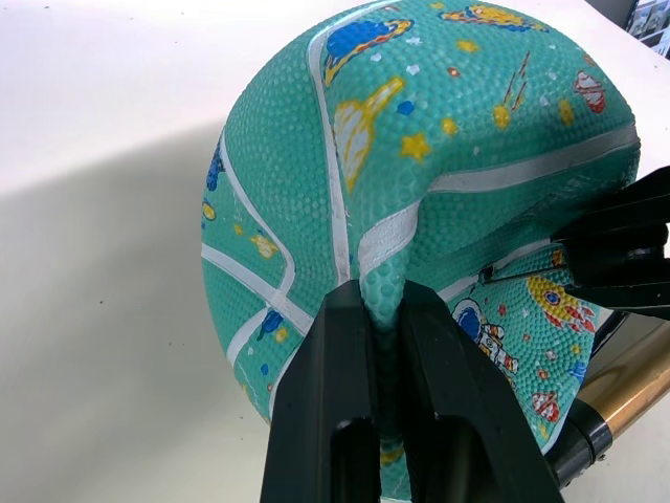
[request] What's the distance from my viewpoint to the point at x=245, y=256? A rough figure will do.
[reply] It's about 128 mm away.
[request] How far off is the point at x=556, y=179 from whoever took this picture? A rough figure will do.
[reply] The point at x=556, y=179 sits about 110 mm away.
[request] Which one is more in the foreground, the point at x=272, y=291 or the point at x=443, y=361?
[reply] I'd say the point at x=443, y=361.
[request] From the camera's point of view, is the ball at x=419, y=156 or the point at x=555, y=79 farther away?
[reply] The point at x=555, y=79 is more distant.
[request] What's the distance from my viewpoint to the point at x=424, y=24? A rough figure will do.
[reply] About 94 mm.
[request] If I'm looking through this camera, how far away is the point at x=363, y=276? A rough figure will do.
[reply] 78 mm from the camera.
